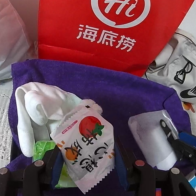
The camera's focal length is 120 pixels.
Camera-to-white sock located at (39, 107) range?
Answer: 10.4 cm.
How far off is the snack sachet located at (87, 145) from whoever took this picture?
Answer: 10.0 cm.
the depth at point (133, 55)?
Answer: 21.5 cm.
Which is the more distant of point (118, 150) and point (117, 82)?
Answer: Point (117, 82).
Depth comparison between point (12, 132) and point (83, 31): which is farther?
Answer: Point (83, 31).
Could you tell me how far apart the white sock located at (39, 107) and point (12, 132) really are?
Answer: 4.9 cm.
What's the camera depth reading for point (53, 84)?
Answer: 19.4 cm.
What distance separates point (70, 58) from the camera?
Answer: 21.2 cm.
